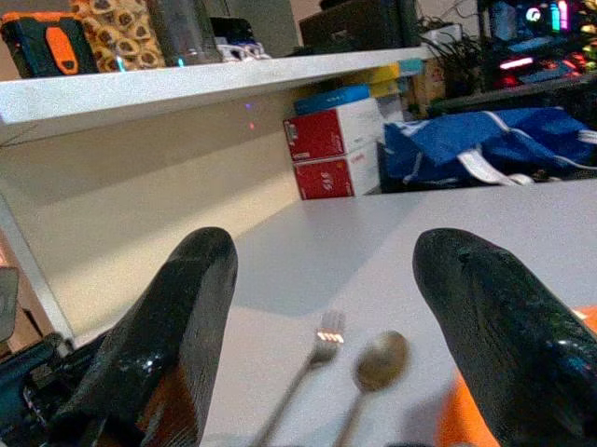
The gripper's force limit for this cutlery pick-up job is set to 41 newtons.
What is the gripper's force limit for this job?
The gripper's force limit is 41 newtons.
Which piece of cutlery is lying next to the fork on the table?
A spoon is lying next to the fork.
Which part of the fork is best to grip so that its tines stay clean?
The handle
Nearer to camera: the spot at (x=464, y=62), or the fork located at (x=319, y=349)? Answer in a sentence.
Between the fork located at (x=319, y=349) and the spot at (x=464, y=62), the nearer to the camera turns out to be the fork located at (x=319, y=349).
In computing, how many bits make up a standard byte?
Eight bits
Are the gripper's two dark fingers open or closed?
Open
